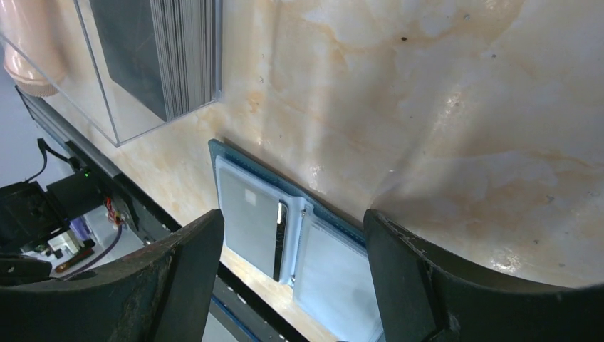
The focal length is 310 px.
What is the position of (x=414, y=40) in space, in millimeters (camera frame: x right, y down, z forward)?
(37, -43, 100)

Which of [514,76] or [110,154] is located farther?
[110,154]

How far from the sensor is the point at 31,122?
2.118ft

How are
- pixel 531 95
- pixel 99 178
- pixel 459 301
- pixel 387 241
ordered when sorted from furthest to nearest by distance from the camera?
pixel 99 178 > pixel 387 241 > pixel 531 95 > pixel 459 301

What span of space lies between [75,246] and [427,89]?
47.51 inches

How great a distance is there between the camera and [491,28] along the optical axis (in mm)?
85

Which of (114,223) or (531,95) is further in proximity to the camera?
(114,223)

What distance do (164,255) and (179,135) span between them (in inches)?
6.89

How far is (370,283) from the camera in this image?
0.526ft

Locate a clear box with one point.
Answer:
(100, 100)

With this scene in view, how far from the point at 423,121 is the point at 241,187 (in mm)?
119

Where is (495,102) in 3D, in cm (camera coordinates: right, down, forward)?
(5.9, -2.2, 9.4)

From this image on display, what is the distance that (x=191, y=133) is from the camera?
0.228 meters

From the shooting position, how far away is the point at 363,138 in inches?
5.18

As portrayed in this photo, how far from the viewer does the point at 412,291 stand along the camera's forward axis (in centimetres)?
8.9

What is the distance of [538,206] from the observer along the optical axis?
10.0cm

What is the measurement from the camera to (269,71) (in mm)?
148
